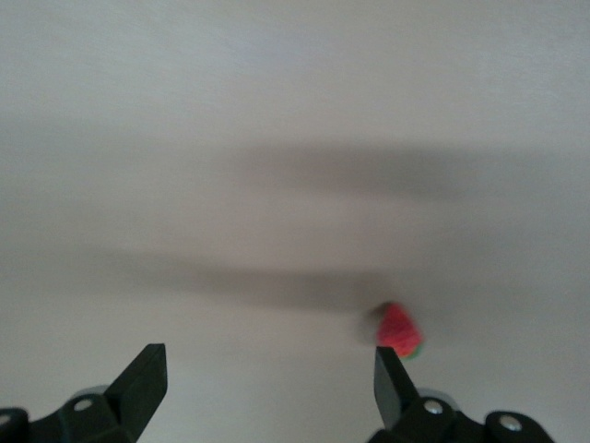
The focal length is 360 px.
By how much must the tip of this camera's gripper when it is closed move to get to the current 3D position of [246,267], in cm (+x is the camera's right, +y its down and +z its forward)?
(-2.5, -2.9, 8.6)

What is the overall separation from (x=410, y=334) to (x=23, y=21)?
301mm

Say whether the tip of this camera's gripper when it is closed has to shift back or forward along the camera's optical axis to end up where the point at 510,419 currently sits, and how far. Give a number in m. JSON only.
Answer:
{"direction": "back", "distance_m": 0.068}

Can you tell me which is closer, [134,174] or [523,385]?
[134,174]

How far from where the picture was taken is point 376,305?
25.7 cm

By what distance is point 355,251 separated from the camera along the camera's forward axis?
245mm

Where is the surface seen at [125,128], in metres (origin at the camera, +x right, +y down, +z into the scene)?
(-0.107, -0.059, 0.221)

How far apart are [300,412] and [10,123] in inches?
11.43

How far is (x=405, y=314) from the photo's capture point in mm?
248

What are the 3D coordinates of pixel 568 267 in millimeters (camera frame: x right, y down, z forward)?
(189, 31, 246)

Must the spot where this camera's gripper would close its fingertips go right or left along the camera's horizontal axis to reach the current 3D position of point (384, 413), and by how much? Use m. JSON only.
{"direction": "right", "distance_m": 0.043}

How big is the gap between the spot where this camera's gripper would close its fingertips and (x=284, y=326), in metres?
0.101

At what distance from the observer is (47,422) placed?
0.104 meters

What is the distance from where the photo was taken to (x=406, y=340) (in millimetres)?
234

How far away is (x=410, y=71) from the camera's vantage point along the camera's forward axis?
20.9cm

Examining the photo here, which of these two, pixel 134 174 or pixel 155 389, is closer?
pixel 155 389

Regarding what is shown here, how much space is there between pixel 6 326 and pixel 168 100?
0.213 metres

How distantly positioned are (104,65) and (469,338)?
0.307 m

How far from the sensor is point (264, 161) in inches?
8.92

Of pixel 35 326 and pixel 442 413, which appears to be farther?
pixel 35 326

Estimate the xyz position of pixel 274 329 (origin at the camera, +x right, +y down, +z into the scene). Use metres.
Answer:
(-0.017, 0.079, 0.265)

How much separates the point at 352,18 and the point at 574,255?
216mm

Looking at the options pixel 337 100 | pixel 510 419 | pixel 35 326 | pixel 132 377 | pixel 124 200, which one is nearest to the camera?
pixel 510 419

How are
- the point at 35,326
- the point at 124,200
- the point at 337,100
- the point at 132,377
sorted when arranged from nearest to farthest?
the point at 132,377
the point at 337,100
the point at 124,200
the point at 35,326

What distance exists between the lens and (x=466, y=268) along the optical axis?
0.812 ft

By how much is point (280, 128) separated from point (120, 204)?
11.8 centimetres

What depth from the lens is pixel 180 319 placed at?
0.863ft
